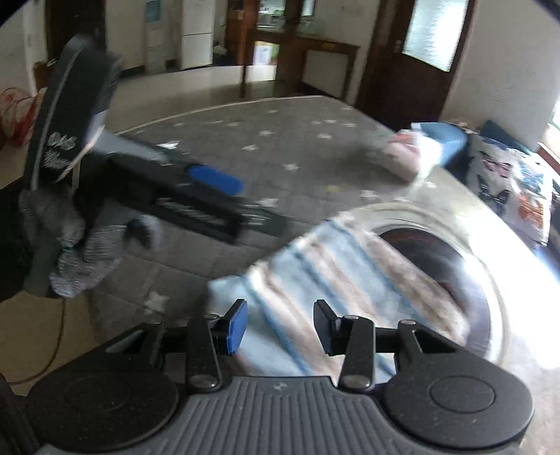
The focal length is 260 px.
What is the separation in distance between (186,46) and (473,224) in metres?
4.086

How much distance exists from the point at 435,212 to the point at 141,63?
4.330 meters

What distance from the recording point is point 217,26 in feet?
9.938

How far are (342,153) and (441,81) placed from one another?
1.907m

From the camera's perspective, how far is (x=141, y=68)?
2.901m

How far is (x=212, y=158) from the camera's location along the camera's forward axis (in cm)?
40.0

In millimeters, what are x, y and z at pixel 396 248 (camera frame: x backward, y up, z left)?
(-324, -7, -156)

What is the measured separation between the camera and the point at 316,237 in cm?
27.6

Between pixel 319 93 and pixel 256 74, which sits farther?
pixel 256 74

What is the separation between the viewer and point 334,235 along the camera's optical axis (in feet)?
0.924

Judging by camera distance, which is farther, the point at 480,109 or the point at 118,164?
the point at 480,109

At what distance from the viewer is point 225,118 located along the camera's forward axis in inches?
20.05

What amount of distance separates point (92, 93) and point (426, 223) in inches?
16.92

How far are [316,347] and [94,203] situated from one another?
192 millimetres

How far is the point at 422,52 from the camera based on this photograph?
1.592 meters

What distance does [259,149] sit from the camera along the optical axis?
17.08 inches

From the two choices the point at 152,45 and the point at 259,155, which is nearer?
the point at 259,155

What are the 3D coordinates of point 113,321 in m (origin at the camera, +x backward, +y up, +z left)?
(-0.210, -0.078, 0.164)

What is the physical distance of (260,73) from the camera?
3095 millimetres

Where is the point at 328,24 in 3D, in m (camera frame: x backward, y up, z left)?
(-1.888, 2.190, -0.492)

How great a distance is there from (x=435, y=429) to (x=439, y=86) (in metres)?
2.320

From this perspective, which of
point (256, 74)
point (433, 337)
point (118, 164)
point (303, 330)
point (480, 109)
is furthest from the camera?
point (256, 74)

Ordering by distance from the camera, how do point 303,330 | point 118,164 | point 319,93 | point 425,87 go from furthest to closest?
1. point 319,93
2. point 425,87
3. point 303,330
4. point 118,164
